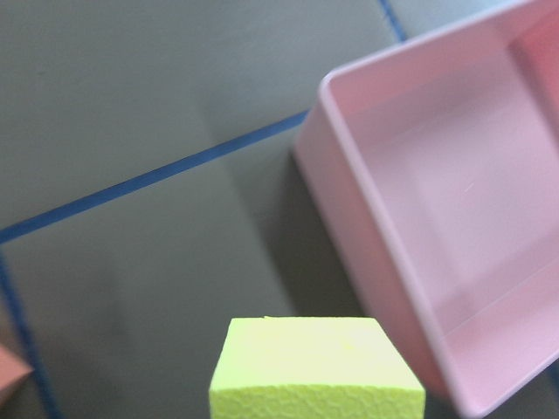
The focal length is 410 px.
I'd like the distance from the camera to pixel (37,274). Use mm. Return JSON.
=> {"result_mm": 290}
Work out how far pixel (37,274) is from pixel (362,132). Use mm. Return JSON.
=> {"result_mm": 284}
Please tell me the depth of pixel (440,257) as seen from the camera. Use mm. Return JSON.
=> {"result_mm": 366}
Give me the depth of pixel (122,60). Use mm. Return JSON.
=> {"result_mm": 329}
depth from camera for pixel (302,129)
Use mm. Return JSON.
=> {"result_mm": 335}
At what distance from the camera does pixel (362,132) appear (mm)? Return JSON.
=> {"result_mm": 366}
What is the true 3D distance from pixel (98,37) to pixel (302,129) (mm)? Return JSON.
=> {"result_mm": 180}
